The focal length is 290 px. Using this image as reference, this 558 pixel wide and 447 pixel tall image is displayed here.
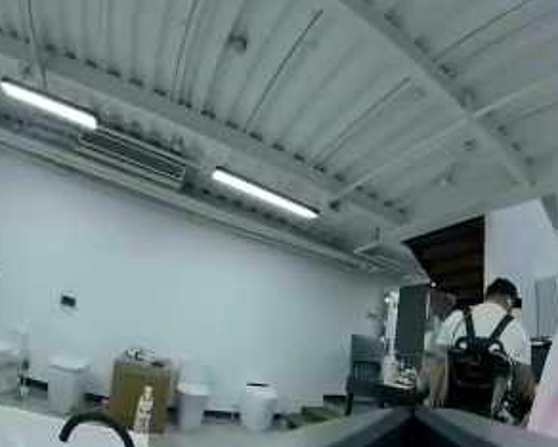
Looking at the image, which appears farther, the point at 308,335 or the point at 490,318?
the point at 308,335

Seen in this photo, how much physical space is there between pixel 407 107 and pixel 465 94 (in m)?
0.454

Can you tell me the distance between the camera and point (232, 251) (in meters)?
4.166

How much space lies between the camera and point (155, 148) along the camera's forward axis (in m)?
3.208

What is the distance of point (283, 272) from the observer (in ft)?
14.215

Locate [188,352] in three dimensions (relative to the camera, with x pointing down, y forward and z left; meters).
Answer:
(1.541, 3.606, 1.215)

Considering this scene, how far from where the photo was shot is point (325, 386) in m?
4.019

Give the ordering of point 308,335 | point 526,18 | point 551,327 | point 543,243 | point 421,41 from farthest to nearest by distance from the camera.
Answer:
point 308,335
point 543,243
point 551,327
point 421,41
point 526,18

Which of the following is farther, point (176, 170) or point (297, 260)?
point (297, 260)

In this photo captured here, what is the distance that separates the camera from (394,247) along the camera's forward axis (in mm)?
4096

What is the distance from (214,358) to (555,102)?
442.5 cm

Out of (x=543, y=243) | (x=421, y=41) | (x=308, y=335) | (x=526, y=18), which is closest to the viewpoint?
(x=526, y=18)

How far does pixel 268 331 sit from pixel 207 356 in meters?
0.876

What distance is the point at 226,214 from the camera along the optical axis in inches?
154.88

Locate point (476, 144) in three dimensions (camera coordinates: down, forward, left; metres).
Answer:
(-0.739, 2.008, -1.566)

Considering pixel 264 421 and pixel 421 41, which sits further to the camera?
pixel 264 421

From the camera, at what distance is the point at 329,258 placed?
4.601m

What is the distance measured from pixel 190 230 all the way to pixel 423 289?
3054 mm

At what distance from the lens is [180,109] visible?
2.747 m

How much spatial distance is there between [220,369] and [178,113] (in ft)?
9.667

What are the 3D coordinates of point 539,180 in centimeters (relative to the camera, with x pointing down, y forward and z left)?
(-46.7, 175.8, -210.1)

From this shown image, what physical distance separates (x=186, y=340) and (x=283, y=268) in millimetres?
1644

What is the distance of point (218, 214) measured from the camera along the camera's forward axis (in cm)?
391.6
